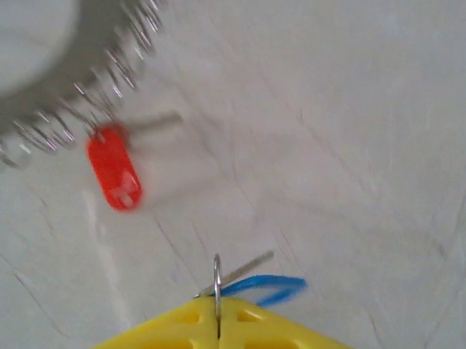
- Does the red tag located at column 112, row 164 measure wider than 40 millimeters across? Answer in JSON.
- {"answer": false}
- Roughly how long would you say the red tag located at column 112, row 164 is? Use millimetres. Answer in JSON.
- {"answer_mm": 50}
- What distance separates the red tag located at column 112, row 164 from the camera? Use millimetres. Answer in JSON.
- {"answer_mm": 216}
